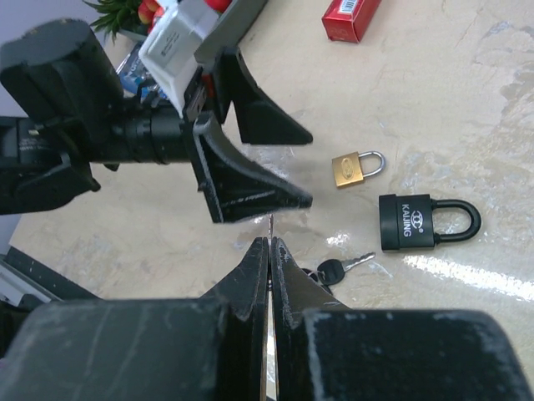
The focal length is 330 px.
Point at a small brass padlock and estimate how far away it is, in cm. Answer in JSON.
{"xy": [349, 175], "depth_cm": 37.1}
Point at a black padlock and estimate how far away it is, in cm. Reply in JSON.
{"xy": [406, 225], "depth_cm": 31.0}
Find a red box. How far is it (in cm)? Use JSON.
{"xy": [347, 18], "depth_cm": 40.4}
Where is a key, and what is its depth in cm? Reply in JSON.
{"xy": [332, 269], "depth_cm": 34.9}
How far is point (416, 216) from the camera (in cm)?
30.9
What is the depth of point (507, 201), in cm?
30.2
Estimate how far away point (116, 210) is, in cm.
55.0
